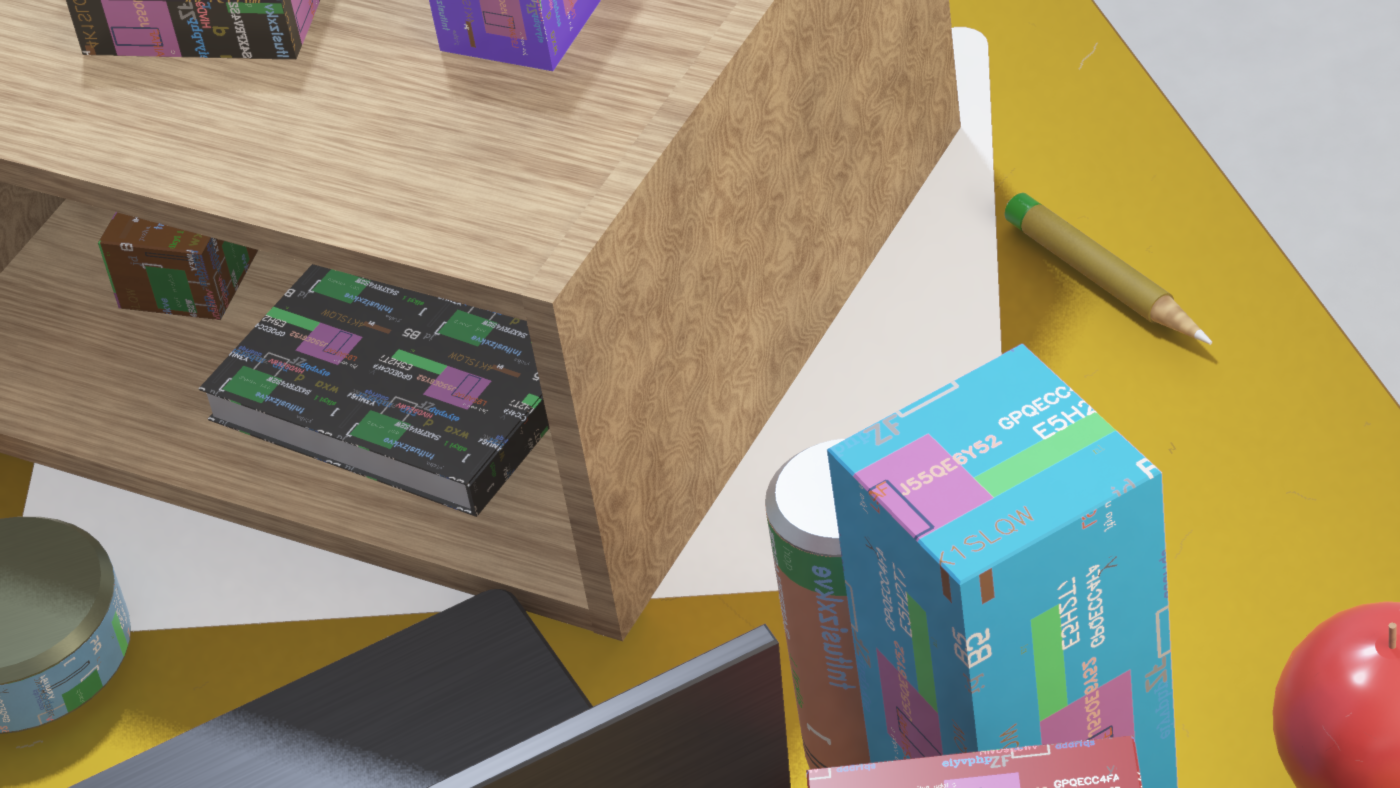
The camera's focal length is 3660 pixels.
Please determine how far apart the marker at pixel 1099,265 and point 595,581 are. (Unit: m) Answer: Around 0.26 meters, point to point.
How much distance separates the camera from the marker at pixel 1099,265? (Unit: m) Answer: Depth: 1.44 meters.
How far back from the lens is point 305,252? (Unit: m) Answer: Around 1.27 meters.
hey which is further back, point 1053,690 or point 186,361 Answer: Point 186,361 is further.
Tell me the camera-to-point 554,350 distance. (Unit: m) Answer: The depth is 1.24 meters.
